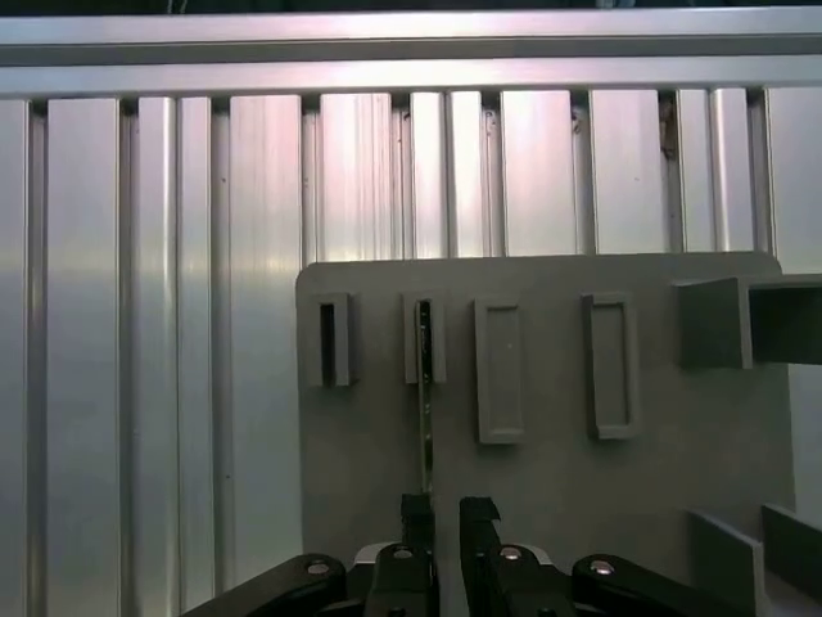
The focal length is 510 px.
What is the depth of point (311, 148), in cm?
22.7
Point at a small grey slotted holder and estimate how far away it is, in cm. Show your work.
Pixel: (609, 399)
Edge pixels: (302, 437), (790, 433)
Apparent span = sqrt((790 - 302)^2 + (437 - 433)^2) = 488 px
True span: about 20.6 cm
Distance from the camera = focal length * true span / apparent span = 510 * 20.6 / 488 = 21.5 cm
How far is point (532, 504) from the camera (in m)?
0.209
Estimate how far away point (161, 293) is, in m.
0.219
